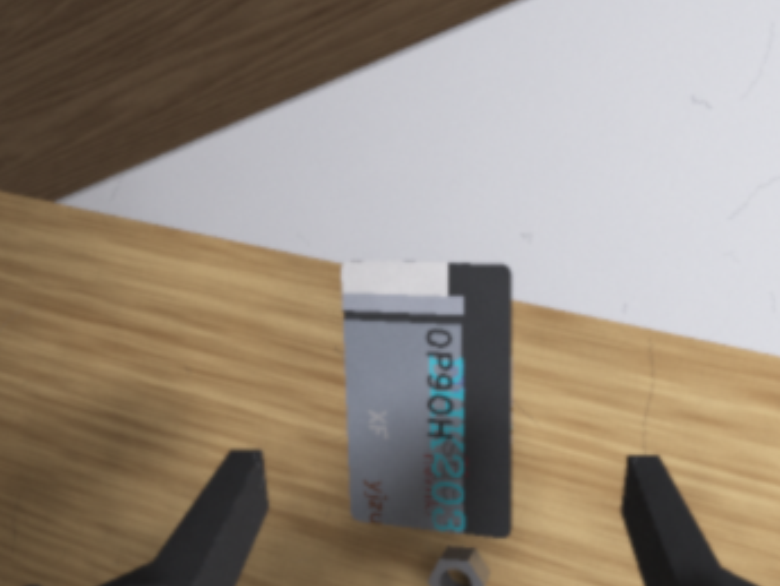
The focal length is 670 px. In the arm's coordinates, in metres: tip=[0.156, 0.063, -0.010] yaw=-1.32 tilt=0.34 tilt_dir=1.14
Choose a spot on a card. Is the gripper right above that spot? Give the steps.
Card: at (430, 394)
Going straight down, the gripper lands at: (516, 383)
Gap right in the picture ≈ -0.026 m
Gap up in the picture ≈ -0.007 m
Picture right, in the arm's axes = (cos(yaw), sin(yaw)) = (cos(-1.32), sin(-1.32)) = (0.248, -0.969)
Picture up, in the arm's axes = (-sin(yaw), cos(yaw)) = (0.969, 0.248)
Move = gap right × picture right + gap up × picture up = -0.026 × (0.248, -0.969) + (-0.007) × (0.969, 0.248) = (-0.013, 0.023) m
Goal = tip + move = (0.156, 0.063) + (-0.013, 0.023) = (0.143, 0.086) m
Distance to move = √((-0.013)² + 0.023²) = 0.026 m
Lined up (within 0.02 m)? 0.026 ≥ 0.02, so no
